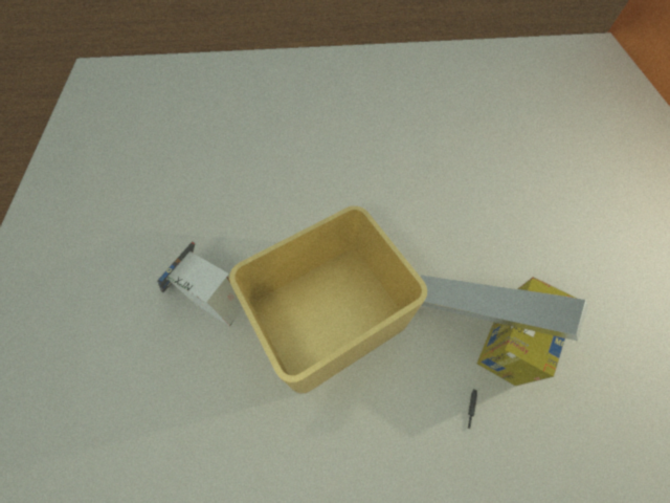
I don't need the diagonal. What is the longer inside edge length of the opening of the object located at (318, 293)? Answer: 20.2 centimetres
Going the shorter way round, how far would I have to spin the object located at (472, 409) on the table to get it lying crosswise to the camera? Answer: 70 degrees
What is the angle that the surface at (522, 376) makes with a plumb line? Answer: 0 degrees
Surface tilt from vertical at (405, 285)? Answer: 0 degrees
